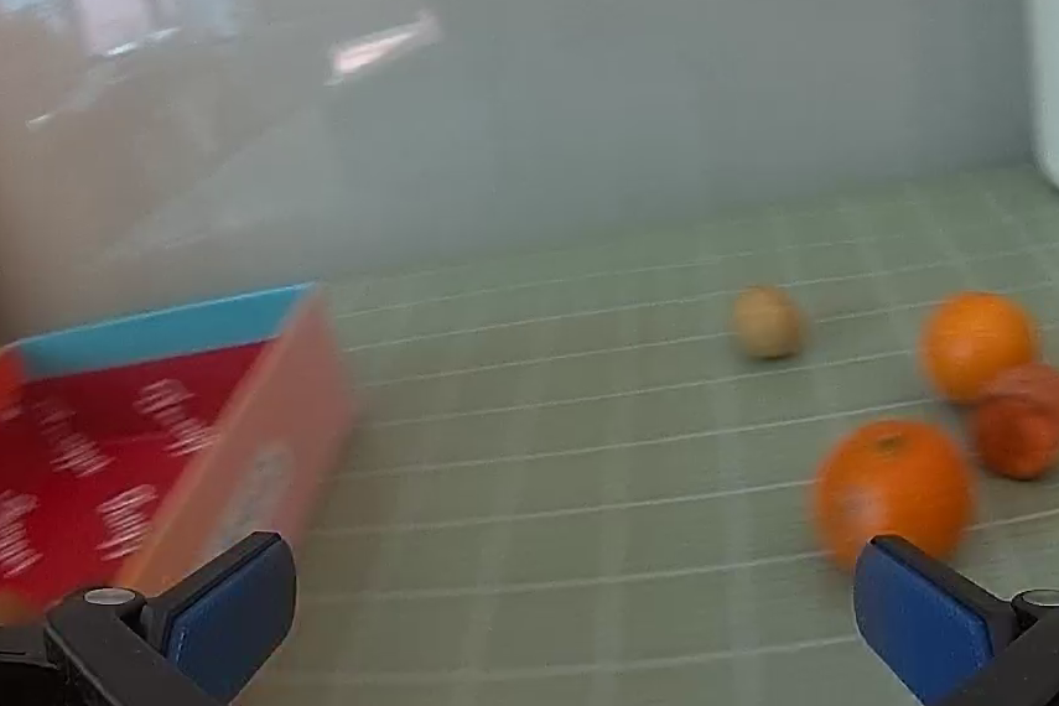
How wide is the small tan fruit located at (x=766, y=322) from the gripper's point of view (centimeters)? Maybe 2.9cm.
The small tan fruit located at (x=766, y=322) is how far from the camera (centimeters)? That's 33.4cm.
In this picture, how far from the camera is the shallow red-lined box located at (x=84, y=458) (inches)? Looks like 14.8in.
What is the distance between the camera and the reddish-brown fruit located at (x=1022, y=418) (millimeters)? It's roughly 239mm from the lens.
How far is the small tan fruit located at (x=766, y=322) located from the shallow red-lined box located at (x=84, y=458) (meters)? Just about 0.303m.
